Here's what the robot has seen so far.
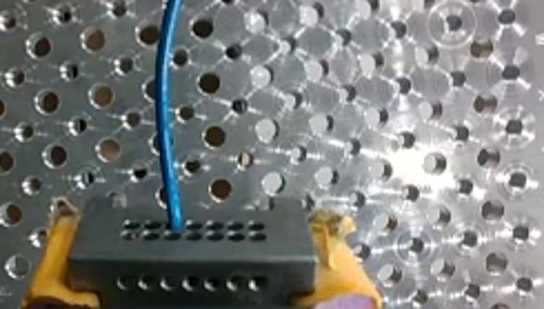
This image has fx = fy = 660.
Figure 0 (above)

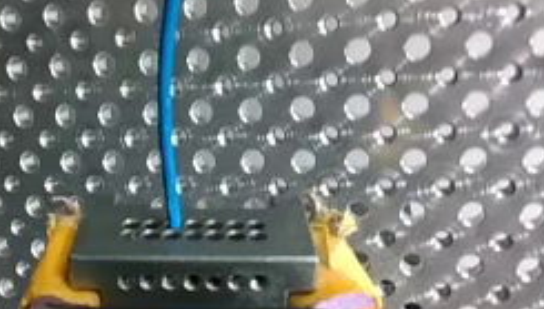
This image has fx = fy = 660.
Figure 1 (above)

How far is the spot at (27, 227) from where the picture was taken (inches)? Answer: 11 inches.
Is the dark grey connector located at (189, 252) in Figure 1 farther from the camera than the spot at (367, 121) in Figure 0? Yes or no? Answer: No.
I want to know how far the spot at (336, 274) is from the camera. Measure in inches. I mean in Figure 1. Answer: 5 inches.
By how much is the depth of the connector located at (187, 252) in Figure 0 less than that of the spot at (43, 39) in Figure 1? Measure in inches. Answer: 6 inches.
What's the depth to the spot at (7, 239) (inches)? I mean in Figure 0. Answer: 9 inches.
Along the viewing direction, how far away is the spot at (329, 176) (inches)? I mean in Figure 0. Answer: 10 inches.
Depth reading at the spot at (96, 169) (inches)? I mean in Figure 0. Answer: 10 inches.
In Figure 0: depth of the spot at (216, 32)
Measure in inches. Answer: 10 inches.
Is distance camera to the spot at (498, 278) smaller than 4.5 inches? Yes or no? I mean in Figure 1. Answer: No.
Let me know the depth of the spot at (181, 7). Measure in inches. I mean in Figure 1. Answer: 10 inches.
